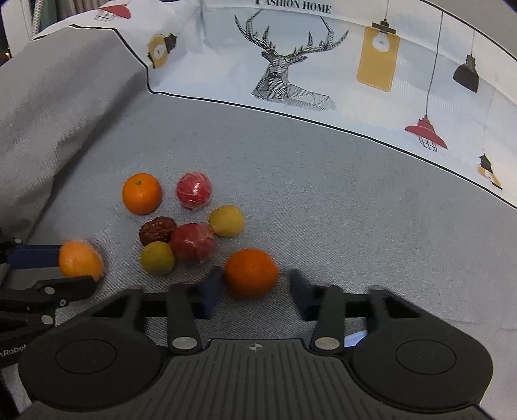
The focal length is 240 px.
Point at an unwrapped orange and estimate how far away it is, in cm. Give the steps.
Location: (251, 272)
Edges: (251, 248), (251, 299)
Span in pixels = 299 - 248 = 51 px
Actual span ≈ 3.5 cm
Depth = focal length * actual span / span in pixels = 240 * 3.5 / 51 = 16.5 cm
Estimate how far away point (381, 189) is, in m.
0.23
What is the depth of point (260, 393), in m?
0.04
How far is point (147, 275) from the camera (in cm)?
17.4
